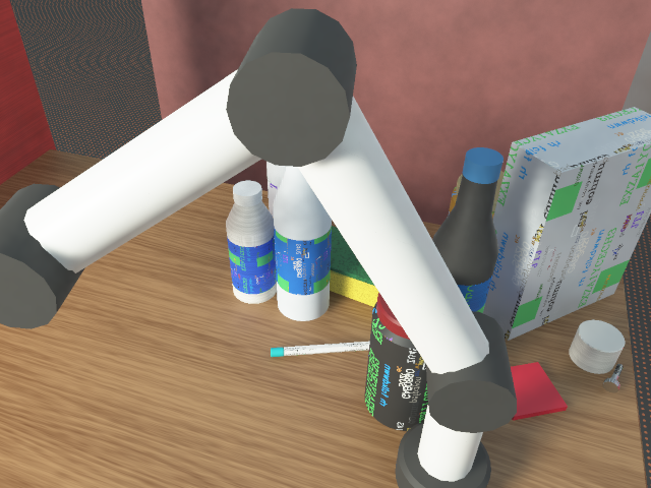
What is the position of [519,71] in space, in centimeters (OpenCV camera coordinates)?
(32.7, -29.2, 98.8)

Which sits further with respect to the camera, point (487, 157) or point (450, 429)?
point (487, 157)

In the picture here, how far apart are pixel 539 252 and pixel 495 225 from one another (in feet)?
0.179

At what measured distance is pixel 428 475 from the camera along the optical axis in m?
0.467

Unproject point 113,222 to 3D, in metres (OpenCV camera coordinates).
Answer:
(-0.111, -0.011, 0.297)

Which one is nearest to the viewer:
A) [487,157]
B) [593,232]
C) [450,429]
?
[450,429]

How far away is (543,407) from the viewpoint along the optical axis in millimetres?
556

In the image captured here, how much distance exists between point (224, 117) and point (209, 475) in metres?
0.348

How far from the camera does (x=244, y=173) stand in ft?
4.268

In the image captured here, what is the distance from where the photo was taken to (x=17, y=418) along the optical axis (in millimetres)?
538

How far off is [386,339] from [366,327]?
16.9 centimetres

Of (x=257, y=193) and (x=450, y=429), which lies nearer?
(x=450, y=429)

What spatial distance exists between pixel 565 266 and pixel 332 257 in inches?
9.76

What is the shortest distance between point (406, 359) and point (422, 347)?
101 millimetres

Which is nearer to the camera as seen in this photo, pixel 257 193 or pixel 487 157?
pixel 487 157

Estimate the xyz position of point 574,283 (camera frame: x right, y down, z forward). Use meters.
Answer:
(0.265, 0.042, 0.625)

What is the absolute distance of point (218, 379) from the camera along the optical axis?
0.579m

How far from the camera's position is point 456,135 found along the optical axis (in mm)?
1092

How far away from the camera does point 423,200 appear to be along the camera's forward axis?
1.199 m

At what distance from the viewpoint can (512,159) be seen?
21.38 inches

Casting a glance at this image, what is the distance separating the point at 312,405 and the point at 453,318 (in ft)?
0.804

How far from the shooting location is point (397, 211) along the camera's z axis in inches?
12.43

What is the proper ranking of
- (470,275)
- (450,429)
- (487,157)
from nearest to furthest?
(450,429) < (487,157) < (470,275)
